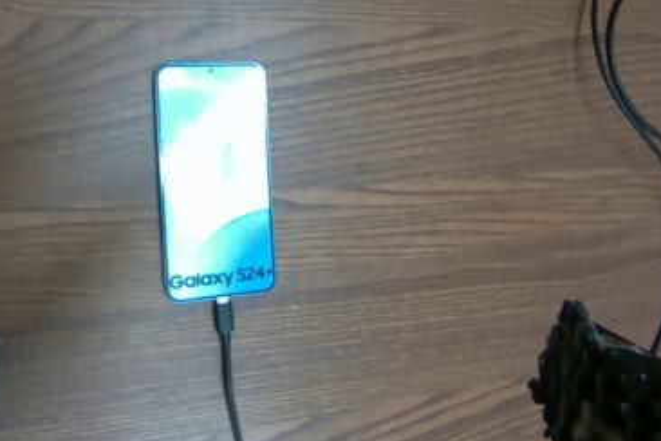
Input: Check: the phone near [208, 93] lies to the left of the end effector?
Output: yep
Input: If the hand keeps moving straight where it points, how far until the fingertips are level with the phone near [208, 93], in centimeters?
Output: 30.0 cm forward.
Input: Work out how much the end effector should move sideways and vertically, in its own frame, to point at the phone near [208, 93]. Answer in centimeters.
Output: 4.6 cm left, then 7.7 cm down.
